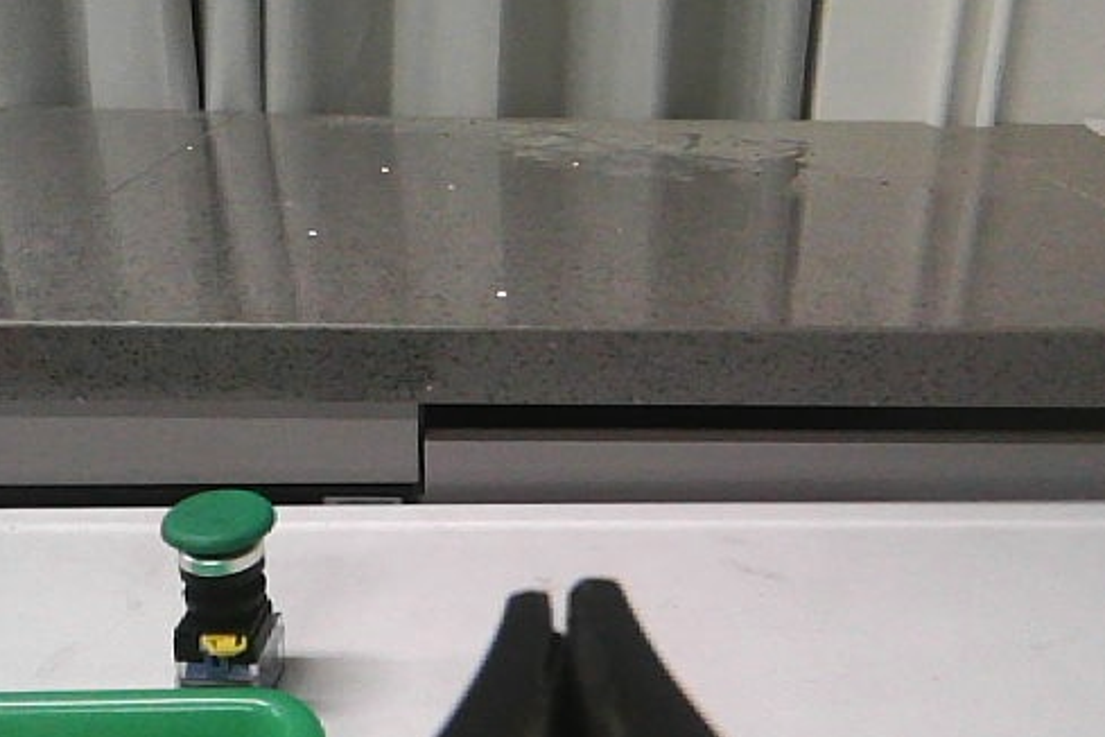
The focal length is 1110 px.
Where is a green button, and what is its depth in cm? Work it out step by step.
Position in the image: (222, 521)
Edges: (163, 524), (272, 524)
Span in pixels = 272 - 163 = 109 px
Actual span ≈ 3.7 cm
Distance = focal length × actual span / span in pixels = 1110 × 3.7 / 109 = 37.7 cm
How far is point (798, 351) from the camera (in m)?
0.532
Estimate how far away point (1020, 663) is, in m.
0.456
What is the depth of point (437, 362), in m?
0.527
